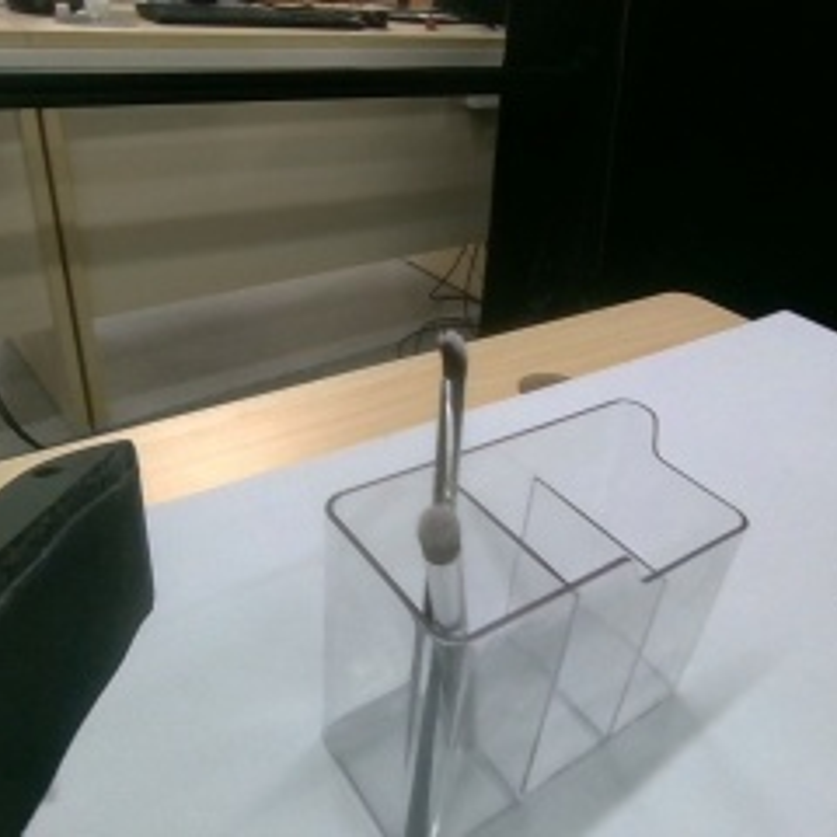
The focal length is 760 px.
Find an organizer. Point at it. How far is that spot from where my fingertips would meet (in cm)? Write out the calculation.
Where the fingertips would meet: at (491, 468), depth ≈ 11.4 cm
Organizer: at (469, 709), depth ≈ 18.8 cm
Ahead = object depth − fingertip depth = 18.8 − 11.4 = 7.4 cm
Right of the fingertips ≈ 0.1 cm
Down from the fingertips ≈ 6.5 cm
Total distance = √(ahead² + right² + down²) = √(7.4² + 0.1² + 6.5²) = 9.8 cm
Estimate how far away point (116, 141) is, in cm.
128.2
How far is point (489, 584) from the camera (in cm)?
22.4
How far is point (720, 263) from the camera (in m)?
1.270
